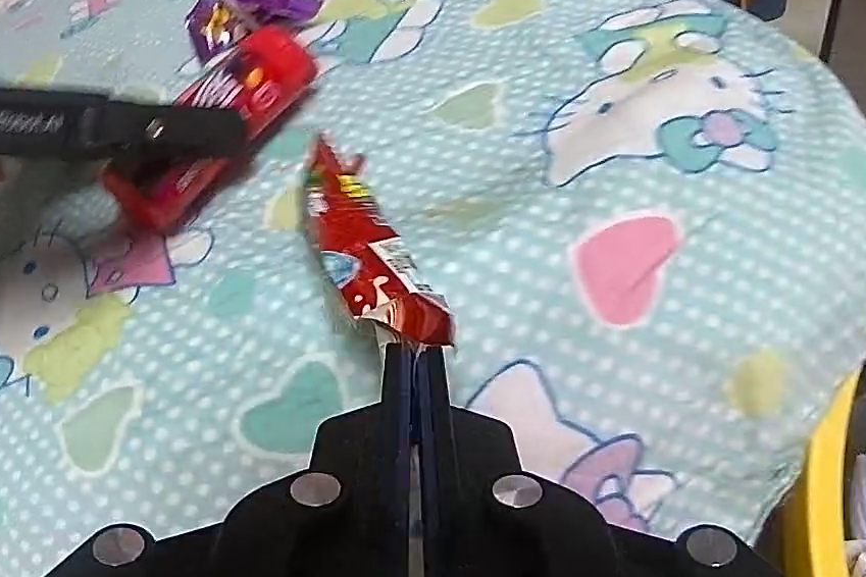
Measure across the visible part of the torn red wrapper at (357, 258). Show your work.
Real size ≈ 2.0 cm
Edge pixels: (331, 277), (396, 232)
Size in pixels = √((396 - 331)² + (277 - 232)²) = 79 px
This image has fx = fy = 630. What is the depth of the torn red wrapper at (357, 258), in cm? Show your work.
Distance = focal length · real size / size in pixels = 630 · 2.0 / 79 = 15.9 cm
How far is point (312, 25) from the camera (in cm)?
30.6
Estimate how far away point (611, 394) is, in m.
0.150
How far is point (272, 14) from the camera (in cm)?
30.2
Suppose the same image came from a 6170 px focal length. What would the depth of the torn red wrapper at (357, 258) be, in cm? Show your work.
Distance = focal length · real size / size in pixels = 6170 · 2.0 / 79 = 156.2 cm
